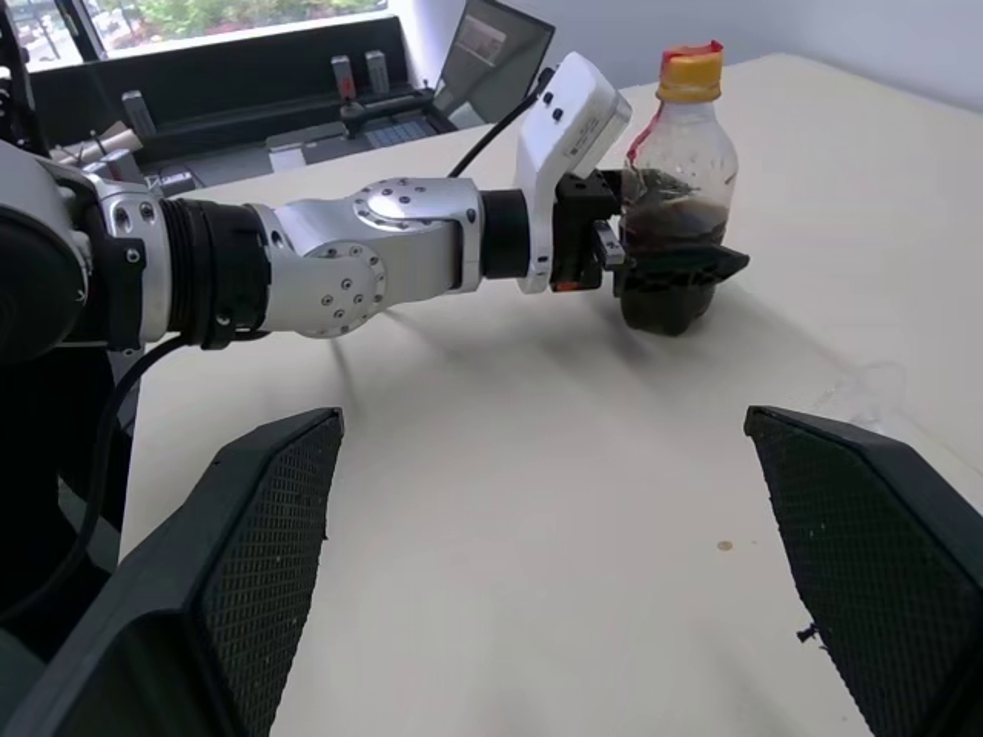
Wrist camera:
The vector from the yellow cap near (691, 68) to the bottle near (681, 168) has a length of 4.9 cm.
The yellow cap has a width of 3.0 cm.
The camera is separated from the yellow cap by 30.0 cm.
